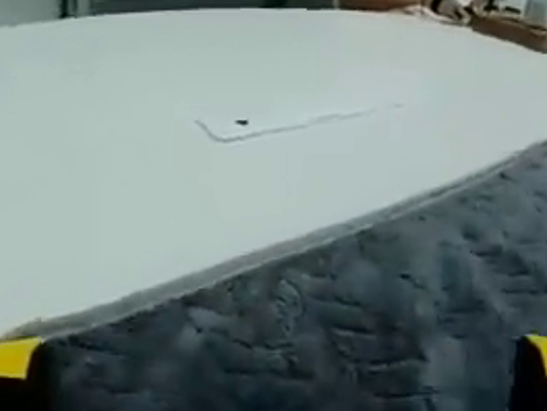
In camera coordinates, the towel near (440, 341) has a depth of 16.3 cm.
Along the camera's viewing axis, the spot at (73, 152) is 28.6 cm out.
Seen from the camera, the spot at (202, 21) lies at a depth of 75.9 cm.
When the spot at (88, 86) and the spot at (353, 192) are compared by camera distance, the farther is the spot at (88, 86).
